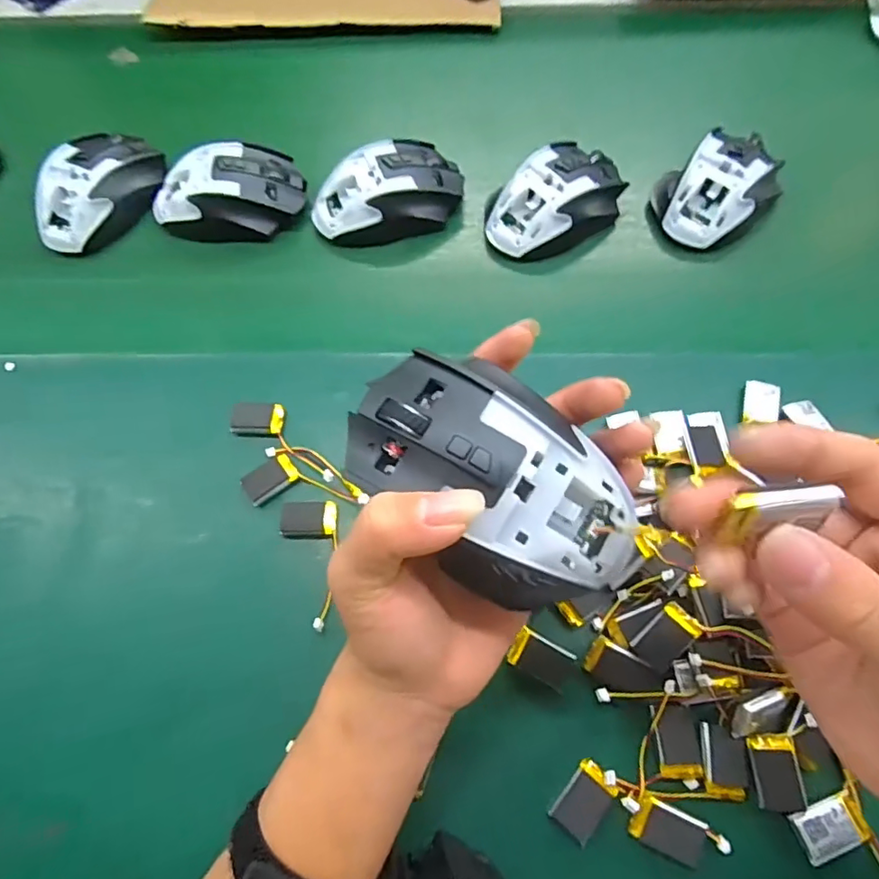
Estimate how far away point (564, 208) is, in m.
0.401
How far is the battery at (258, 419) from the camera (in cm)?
35.8
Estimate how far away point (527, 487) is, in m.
0.190
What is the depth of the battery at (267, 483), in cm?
34.6
